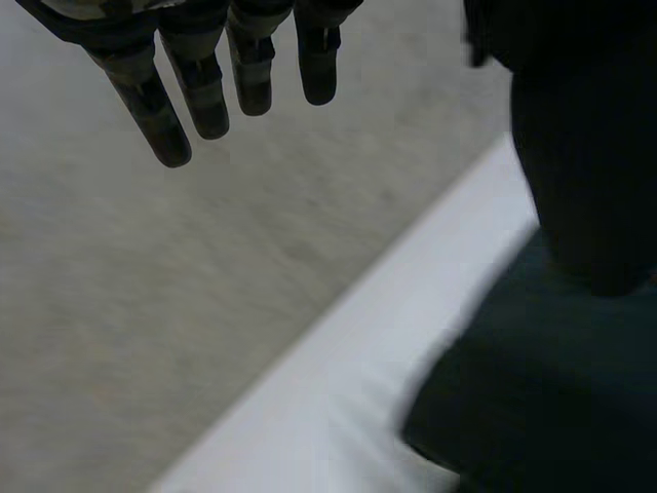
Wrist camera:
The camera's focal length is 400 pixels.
how far away is the point at (x=204, y=219) from the camera in this shot
=> That's 597mm.
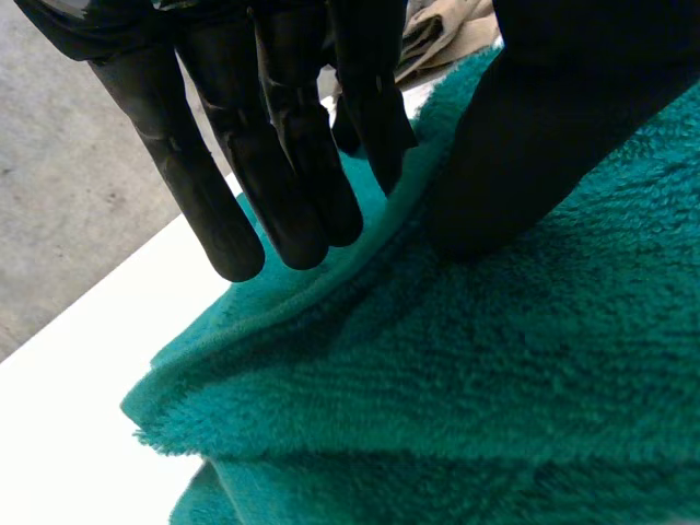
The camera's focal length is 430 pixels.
how far away is the point at (x=49, y=359) from the camera in this shot
=> That's 394mm.
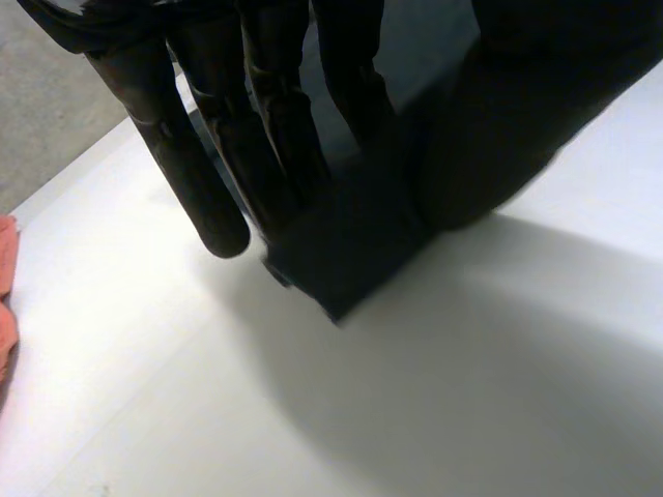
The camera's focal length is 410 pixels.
how far away is the point at (x=180, y=246) from the camera in this shot
=> That's 214mm.
